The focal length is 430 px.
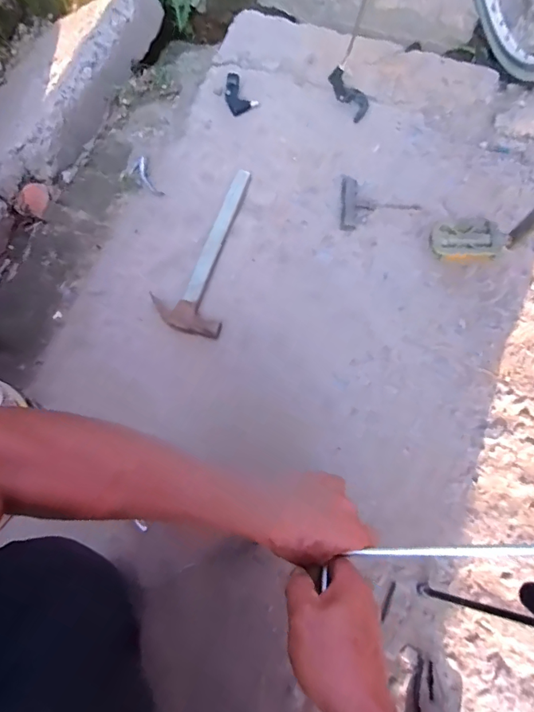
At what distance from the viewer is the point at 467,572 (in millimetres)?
562

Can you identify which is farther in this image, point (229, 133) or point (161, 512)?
point (229, 133)

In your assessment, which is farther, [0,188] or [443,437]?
[0,188]

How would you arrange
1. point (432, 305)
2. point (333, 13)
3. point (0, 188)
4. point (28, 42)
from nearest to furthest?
point (432, 305), point (0, 188), point (333, 13), point (28, 42)

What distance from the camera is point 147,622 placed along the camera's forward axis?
555 millimetres

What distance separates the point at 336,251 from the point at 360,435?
0.322 m

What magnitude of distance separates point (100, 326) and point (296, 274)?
1.115 feet

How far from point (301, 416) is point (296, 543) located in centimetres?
26.5

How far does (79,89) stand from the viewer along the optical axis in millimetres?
889

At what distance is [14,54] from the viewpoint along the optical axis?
1.168 metres

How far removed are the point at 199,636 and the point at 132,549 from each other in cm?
14.1

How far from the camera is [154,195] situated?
0.799m

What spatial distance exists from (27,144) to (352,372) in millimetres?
779

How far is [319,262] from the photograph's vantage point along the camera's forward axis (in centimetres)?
73.9

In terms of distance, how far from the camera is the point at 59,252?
76.5 centimetres

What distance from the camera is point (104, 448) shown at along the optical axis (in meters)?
0.337

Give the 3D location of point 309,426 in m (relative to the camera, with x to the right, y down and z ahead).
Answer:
(0.063, 0.103, 0.626)

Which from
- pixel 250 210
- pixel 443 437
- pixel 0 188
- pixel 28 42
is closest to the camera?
pixel 443 437

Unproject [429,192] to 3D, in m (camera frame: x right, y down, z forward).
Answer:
(0.290, -0.291, 0.765)

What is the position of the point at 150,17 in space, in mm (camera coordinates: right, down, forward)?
(-274, -800, 1012)

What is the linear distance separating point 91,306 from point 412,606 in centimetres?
65.3

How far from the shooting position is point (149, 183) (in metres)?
0.808

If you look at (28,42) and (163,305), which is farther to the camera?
(28,42)
